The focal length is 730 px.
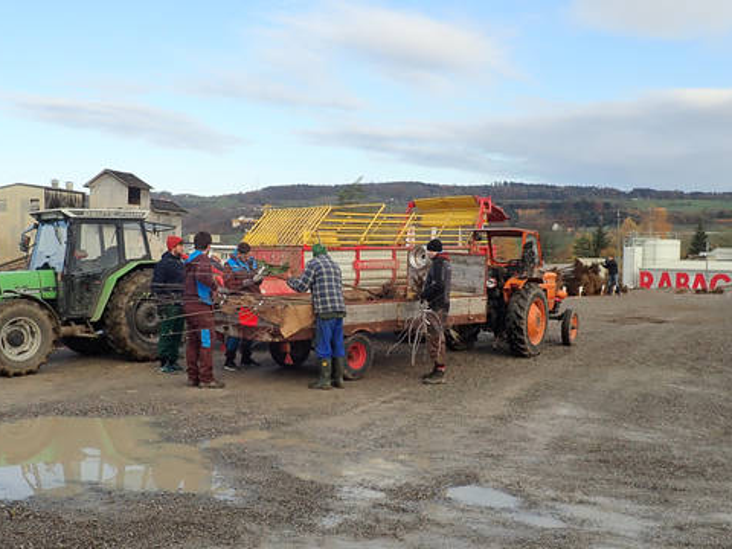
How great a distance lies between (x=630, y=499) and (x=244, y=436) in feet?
11.1

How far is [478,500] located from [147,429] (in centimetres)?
341

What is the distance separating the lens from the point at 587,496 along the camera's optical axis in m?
5.56

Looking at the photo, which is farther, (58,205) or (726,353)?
(58,205)

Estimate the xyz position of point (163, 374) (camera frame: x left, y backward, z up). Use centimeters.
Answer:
(286, -1020, -141)

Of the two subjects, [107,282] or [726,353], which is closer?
[107,282]

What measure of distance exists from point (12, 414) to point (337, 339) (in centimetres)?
391

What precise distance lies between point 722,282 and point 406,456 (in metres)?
47.8

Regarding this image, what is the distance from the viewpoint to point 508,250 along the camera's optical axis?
13.4 metres

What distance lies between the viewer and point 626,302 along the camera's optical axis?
27858 mm

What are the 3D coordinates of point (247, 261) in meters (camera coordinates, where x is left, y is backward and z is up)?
(1.78, -10.97, 0.20)

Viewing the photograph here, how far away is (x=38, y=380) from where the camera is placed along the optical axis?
31.4ft

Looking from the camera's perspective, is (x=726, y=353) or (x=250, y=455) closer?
(x=250, y=455)

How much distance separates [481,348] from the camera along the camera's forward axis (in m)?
13.9

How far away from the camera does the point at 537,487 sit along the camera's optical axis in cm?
573

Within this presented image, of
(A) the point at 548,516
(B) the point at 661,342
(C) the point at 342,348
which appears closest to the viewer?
(A) the point at 548,516

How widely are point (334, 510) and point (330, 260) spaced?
4626mm

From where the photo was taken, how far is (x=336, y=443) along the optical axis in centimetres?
682

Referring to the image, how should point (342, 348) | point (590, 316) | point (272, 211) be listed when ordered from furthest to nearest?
1. point (590, 316)
2. point (272, 211)
3. point (342, 348)

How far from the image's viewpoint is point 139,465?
5.87 m

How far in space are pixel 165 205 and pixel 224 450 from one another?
46235 mm

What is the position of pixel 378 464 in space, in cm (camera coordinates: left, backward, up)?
(-10, -617, -159)

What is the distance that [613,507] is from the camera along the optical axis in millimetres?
5339
